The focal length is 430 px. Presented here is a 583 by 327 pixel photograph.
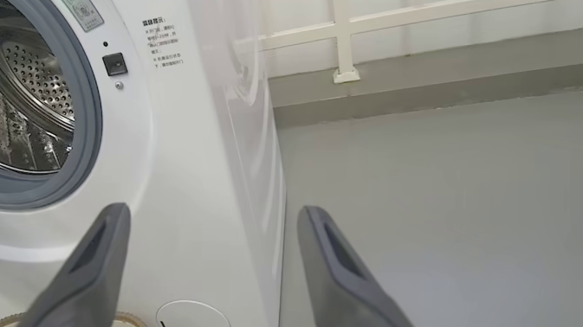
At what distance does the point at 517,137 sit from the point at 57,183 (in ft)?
3.04

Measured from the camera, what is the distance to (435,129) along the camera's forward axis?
1100 millimetres

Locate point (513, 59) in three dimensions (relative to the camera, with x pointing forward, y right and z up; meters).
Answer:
(1.201, 0.551, 0.266)

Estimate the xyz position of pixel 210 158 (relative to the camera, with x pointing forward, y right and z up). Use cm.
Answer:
(43.0, -8.2, 0.4)

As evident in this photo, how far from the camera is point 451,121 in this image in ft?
3.66

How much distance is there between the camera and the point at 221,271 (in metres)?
0.52

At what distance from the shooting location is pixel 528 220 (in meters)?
0.80

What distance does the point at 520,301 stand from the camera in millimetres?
661

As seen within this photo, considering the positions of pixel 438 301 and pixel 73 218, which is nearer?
pixel 73 218

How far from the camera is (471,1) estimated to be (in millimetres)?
1156

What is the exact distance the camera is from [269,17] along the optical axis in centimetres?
117.5

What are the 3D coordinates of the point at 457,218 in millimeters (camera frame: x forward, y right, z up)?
(826, 284, -96)

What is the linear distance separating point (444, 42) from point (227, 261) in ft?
3.46

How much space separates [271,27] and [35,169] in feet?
2.64

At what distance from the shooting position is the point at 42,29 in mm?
366

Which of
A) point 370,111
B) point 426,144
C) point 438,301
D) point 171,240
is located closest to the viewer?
point 171,240

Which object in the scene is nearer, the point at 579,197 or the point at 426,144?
the point at 579,197

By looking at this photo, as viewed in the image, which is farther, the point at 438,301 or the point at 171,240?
the point at 438,301

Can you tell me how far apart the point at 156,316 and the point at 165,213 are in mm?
187

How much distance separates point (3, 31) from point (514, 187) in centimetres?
97.0

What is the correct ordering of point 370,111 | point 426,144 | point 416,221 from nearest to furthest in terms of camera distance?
point 416,221 < point 426,144 < point 370,111

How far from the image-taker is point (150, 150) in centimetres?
43.3

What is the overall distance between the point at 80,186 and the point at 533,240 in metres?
0.69
